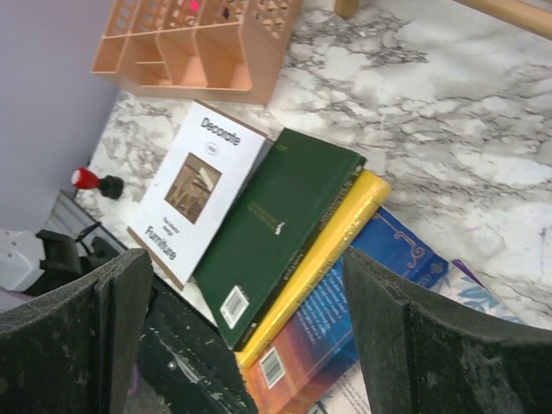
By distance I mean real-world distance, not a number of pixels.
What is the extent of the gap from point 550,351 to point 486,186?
1.104ft

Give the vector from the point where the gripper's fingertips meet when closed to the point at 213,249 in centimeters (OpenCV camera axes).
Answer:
(-6.4, 3.2, 30.1)

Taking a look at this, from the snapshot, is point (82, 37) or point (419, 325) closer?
point (419, 325)

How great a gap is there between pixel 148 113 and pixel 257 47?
27.8cm

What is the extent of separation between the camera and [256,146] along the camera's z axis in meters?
0.442

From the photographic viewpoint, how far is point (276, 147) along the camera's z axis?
1.468 ft

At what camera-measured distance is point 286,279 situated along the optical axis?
1.126ft

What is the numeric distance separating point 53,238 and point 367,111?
1.463ft

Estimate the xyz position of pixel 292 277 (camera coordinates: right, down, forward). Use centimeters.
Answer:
(1.5, 6.5, 34.6)

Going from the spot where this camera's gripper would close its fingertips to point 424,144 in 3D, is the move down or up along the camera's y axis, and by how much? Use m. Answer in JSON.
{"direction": "up", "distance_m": 0.082}

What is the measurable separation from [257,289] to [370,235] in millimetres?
116

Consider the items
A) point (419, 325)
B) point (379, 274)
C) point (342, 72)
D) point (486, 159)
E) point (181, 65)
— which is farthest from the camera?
point (181, 65)

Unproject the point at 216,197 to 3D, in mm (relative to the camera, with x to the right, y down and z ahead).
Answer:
(-75, -11, 464)

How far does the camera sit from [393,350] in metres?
0.093

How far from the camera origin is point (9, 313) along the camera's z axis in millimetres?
82

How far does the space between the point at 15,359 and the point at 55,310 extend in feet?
0.061

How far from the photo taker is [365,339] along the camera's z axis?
0.118 metres

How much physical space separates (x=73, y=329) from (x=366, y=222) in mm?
277

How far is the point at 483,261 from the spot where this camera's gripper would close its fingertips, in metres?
0.265

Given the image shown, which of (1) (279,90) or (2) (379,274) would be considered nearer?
(2) (379,274)

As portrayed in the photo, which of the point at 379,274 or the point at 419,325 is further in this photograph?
the point at 379,274

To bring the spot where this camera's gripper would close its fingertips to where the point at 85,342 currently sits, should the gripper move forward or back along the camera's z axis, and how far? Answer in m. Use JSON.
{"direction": "back", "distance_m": 0.057}

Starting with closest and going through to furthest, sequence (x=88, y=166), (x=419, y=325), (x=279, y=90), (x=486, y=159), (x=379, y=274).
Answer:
(x=419, y=325) < (x=379, y=274) < (x=486, y=159) < (x=279, y=90) < (x=88, y=166)

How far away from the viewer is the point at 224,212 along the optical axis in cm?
45.1

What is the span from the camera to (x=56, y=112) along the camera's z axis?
700 millimetres

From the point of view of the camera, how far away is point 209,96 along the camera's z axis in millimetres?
541

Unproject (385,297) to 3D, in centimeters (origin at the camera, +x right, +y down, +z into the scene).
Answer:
(2.8, 2.3, 9.8)
